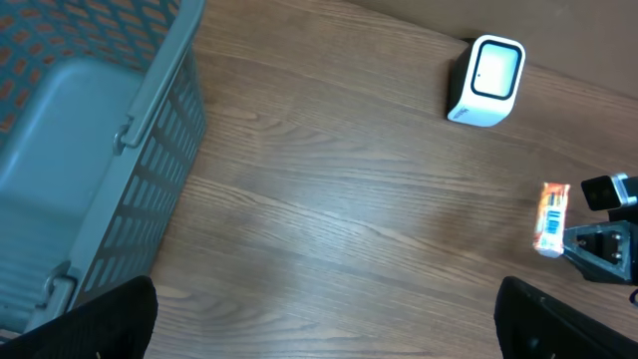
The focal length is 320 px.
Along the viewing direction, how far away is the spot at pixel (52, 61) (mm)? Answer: 450mm
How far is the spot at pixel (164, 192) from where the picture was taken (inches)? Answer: 14.7in
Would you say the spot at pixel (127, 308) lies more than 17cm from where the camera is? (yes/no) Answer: no
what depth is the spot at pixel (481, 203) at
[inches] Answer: 21.5in
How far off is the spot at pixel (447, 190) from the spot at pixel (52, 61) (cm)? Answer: 62.4cm
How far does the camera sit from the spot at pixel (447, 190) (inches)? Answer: 21.3in
